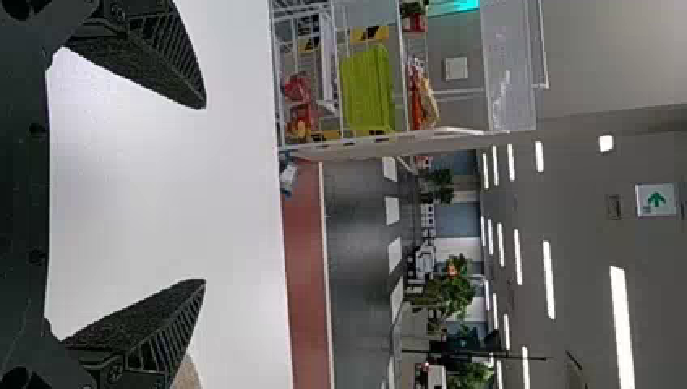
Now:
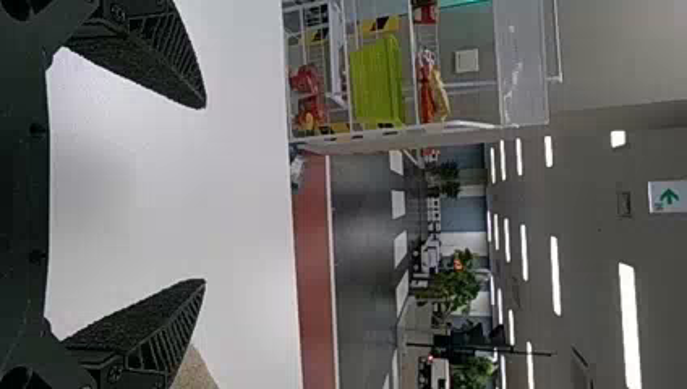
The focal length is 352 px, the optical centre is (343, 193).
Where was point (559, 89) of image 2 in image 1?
[546, 96]
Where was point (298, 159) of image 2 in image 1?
[291, 166]
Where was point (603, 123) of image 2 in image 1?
[591, 128]
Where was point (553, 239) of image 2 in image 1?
[546, 243]
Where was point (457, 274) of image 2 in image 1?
[452, 280]
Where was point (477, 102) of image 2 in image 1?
[466, 109]
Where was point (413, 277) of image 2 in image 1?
[408, 284]
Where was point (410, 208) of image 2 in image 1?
[404, 214]
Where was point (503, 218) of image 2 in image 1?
[496, 222]
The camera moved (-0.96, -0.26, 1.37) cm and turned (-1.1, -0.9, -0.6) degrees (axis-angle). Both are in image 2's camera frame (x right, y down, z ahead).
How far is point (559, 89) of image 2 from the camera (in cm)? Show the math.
In image 1: (546, 96)
Lens distortion: small
Corrected for the turn = (546, 96) rotated by (1.1, 0.9, 0.6) degrees = (556, 90)
Shift in x = 556 - 559 = -3 px, too small to triangulate
Estimated depth ~ 186.8 cm
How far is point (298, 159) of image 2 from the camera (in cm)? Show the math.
In image 1: (291, 166)
Lens distortion: small
Corrected for the turn = (291, 166) rotated by (1.1, 0.9, 0.6) degrees = (297, 159)
Shift in x = 297 - 298 = -1 px, too small to triangulate
Estimated depth ~ 222.0 cm
